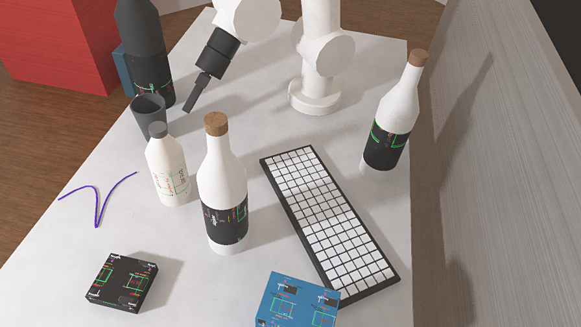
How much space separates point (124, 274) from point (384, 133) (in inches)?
20.80

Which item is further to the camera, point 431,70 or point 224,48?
point 431,70

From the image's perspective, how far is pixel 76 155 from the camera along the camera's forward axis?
6.164 feet

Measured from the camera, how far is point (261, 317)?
0.454 m

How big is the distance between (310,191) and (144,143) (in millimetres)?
398

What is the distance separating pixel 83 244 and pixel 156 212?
13.5cm

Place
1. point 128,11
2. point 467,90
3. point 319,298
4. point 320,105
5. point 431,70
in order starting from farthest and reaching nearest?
1. point 431,70
2. point 320,105
3. point 467,90
4. point 128,11
5. point 319,298

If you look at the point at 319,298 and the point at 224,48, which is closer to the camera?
the point at 319,298

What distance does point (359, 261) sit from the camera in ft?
2.178

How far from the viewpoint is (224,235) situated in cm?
61.5

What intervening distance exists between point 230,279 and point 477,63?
66.9 cm

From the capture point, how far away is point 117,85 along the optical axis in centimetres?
226.0

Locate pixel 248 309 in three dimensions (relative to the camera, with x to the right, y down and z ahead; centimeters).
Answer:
(-7.0, 24.3, 61.0)

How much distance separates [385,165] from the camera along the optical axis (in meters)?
0.768

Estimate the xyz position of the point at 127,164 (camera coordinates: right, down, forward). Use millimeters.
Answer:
(-355, 2, 795)

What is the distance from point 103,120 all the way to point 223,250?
1732mm

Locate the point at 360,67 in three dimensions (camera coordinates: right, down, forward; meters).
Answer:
(0.213, -0.291, 1.106)

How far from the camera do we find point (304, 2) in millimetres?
755

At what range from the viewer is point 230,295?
2.044ft

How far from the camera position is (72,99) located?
2.155 metres

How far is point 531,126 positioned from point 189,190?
1.956 feet

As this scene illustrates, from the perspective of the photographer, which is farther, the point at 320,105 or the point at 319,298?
the point at 320,105

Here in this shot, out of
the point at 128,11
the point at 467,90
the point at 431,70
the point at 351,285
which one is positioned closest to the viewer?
the point at 351,285
